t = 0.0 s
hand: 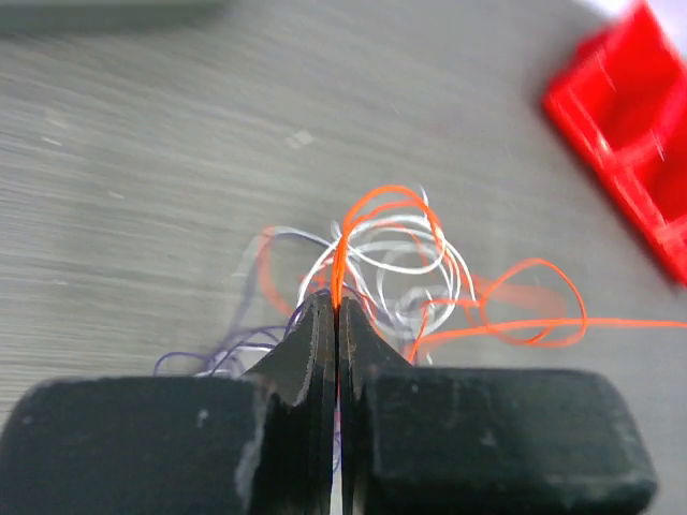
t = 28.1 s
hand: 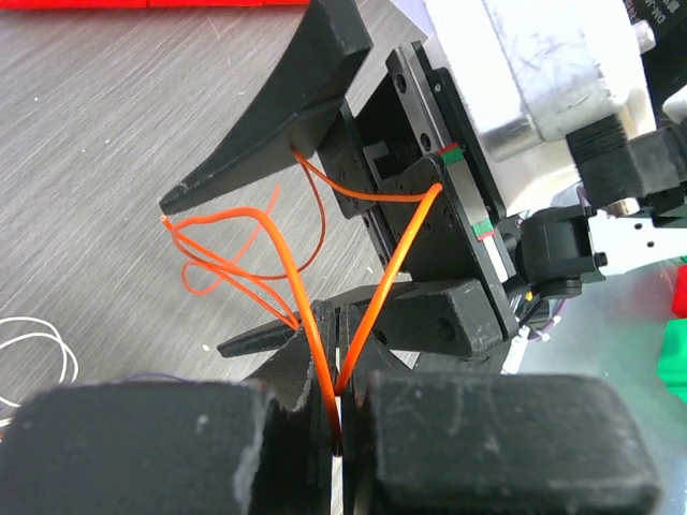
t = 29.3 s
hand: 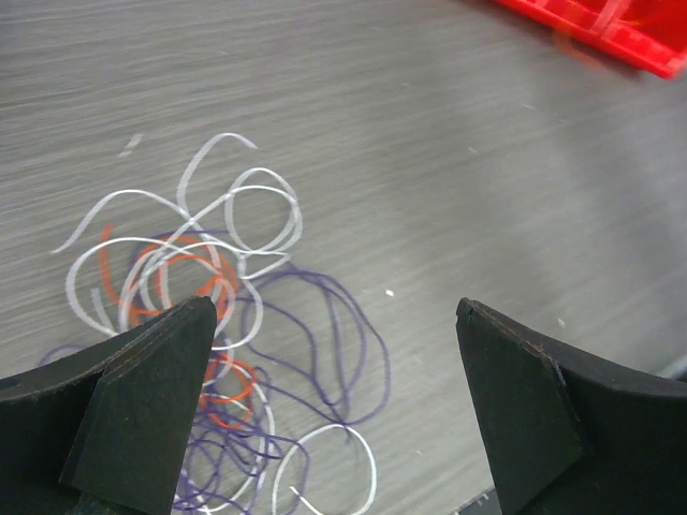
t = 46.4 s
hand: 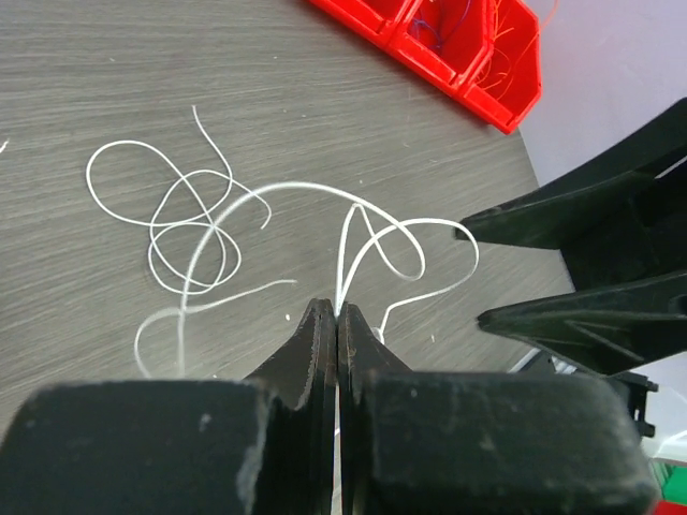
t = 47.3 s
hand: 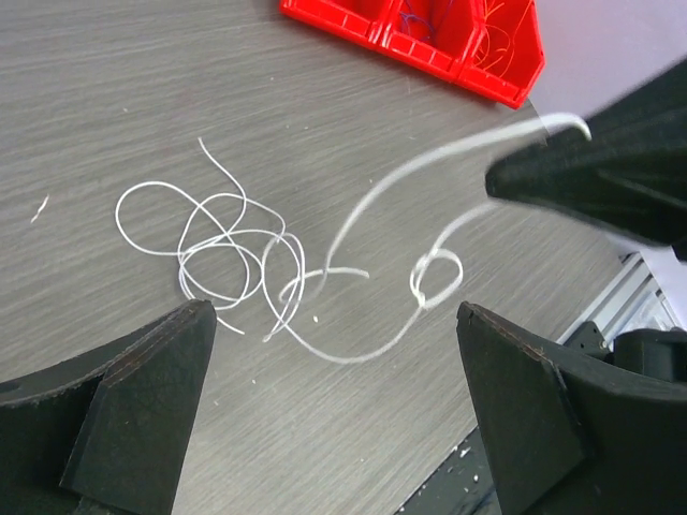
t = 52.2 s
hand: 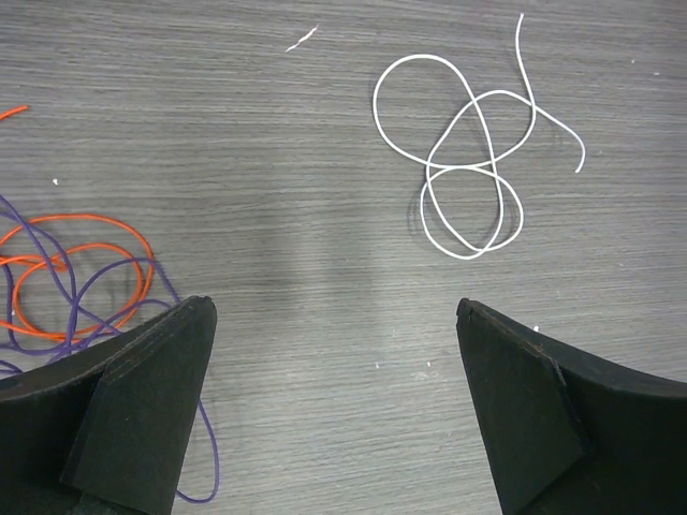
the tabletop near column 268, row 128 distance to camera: 25 cm.
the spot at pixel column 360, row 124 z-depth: 26 cm.
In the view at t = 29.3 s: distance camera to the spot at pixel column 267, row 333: 33 cm.
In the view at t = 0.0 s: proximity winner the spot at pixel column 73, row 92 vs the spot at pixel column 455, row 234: The spot at pixel column 73, row 92.
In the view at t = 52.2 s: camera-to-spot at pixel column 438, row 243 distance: 27 cm.
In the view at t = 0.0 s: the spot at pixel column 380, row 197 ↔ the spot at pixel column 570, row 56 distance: 38 cm.
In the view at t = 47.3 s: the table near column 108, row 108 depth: 36 cm.
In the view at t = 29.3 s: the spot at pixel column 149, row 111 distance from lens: 33 cm.
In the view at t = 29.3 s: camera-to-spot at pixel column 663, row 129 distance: 51 cm.
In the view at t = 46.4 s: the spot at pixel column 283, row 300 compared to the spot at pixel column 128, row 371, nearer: The spot at pixel column 128, row 371.
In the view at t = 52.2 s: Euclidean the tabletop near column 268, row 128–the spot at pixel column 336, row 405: 17 cm.
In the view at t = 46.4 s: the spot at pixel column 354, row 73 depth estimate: 48 cm.
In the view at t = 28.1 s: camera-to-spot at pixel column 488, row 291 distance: 13 cm.
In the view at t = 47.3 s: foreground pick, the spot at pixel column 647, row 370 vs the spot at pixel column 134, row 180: The spot at pixel column 134, row 180.
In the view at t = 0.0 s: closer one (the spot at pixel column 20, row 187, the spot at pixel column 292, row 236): The spot at pixel column 20, row 187.
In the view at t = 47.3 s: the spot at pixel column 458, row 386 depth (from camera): 45 cm.
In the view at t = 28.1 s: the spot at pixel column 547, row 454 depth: 3 cm.
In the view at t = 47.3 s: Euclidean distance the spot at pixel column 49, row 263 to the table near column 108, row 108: 14 cm.
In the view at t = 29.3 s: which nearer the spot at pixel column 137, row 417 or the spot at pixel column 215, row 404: The spot at pixel column 137, row 417.
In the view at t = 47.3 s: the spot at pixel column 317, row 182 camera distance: 44 cm.
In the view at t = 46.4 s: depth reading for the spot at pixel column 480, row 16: 53 cm.
